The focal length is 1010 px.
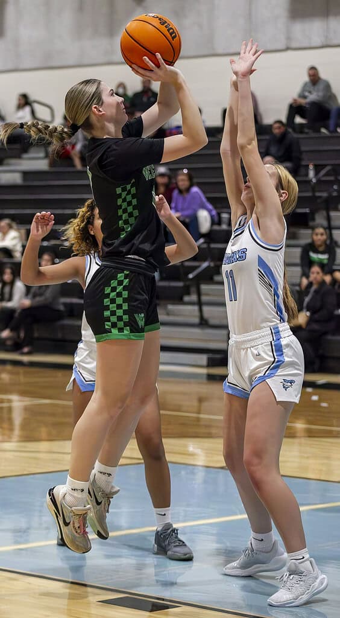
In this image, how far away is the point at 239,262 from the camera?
3.94 m

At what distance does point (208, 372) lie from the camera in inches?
455

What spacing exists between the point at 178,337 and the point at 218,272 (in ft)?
4.36

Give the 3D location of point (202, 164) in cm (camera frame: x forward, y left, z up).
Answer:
(1634, -52, 234)

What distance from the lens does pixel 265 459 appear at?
373cm

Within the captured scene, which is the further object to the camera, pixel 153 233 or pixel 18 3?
pixel 18 3

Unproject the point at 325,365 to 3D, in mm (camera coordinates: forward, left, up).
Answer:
(11875, -1834, -663)

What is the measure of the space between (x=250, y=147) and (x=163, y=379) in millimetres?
7202

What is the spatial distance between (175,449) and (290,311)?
3045 millimetres

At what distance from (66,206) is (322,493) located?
1151 cm

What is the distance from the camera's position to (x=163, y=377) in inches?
439

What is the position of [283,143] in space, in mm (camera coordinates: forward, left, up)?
(14258, -1606, 2339)

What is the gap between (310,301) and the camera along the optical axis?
11.6 m

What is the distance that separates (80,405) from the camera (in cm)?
482

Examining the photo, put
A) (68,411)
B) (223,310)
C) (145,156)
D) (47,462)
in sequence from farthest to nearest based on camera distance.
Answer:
1. (223,310)
2. (68,411)
3. (47,462)
4. (145,156)

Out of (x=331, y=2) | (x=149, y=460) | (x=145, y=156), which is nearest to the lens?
(x=145, y=156)

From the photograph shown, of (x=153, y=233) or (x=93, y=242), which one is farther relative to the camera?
(x=93, y=242)

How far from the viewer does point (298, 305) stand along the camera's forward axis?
11859mm

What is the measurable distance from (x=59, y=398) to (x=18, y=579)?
5678mm

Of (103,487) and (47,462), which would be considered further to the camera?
(47,462)

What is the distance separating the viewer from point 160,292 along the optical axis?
14.2 m

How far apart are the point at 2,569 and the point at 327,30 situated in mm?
15011

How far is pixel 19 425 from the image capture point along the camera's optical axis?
26.1ft
